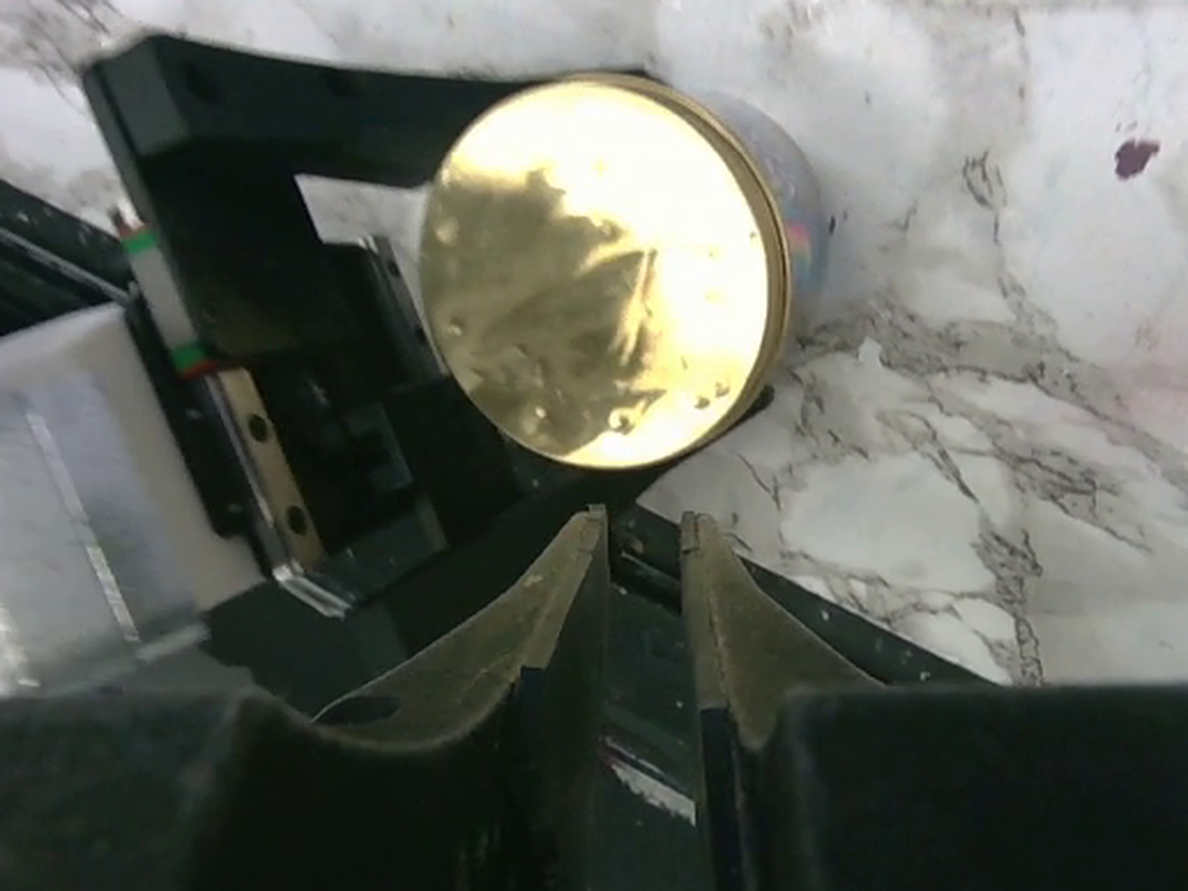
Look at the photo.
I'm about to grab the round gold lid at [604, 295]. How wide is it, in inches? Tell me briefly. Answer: Around 3.2 inches across.
